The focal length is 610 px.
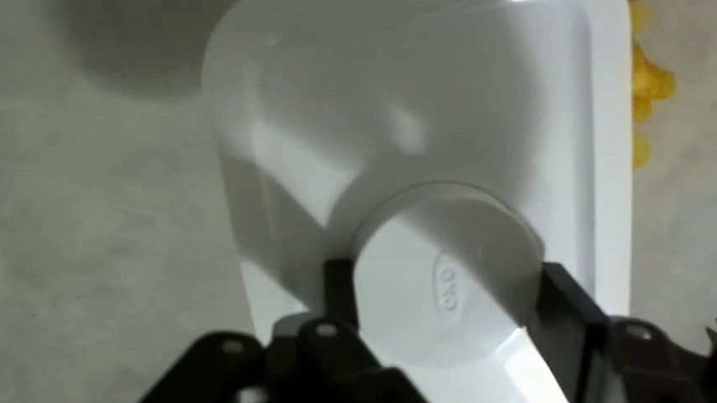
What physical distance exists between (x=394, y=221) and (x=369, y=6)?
0.051 meters

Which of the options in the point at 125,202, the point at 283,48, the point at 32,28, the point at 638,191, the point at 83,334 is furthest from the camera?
the point at 638,191

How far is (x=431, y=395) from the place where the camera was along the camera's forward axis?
0.593 feet

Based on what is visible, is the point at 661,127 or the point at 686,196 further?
the point at 686,196

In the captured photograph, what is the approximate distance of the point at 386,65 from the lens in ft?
0.487

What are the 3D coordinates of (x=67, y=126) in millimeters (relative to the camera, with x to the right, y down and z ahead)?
(-152, -39, 318)

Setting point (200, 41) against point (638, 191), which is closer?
point (200, 41)

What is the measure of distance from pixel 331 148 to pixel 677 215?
349mm

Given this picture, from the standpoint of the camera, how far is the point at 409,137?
0.155m

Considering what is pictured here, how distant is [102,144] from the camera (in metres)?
0.326

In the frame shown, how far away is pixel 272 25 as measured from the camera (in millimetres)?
143

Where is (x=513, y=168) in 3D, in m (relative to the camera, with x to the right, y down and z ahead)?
(0.040, -0.008, 0.160)

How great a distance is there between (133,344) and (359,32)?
31.2 centimetres

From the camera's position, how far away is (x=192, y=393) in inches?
3.95

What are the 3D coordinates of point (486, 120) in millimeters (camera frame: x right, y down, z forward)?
(32, -20, 155)

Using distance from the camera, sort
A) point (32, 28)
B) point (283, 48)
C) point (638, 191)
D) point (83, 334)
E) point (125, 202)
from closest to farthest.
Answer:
point (283, 48)
point (32, 28)
point (125, 202)
point (83, 334)
point (638, 191)

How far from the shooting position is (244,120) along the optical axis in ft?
0.489

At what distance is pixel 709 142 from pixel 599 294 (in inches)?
11.08

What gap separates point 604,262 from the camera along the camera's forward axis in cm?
17.0

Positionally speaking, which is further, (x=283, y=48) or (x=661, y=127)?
(x=661, y=127)

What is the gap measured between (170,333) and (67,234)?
0.091m

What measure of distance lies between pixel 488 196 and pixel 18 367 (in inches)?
13.76

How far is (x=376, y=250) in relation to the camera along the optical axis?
0.154 m
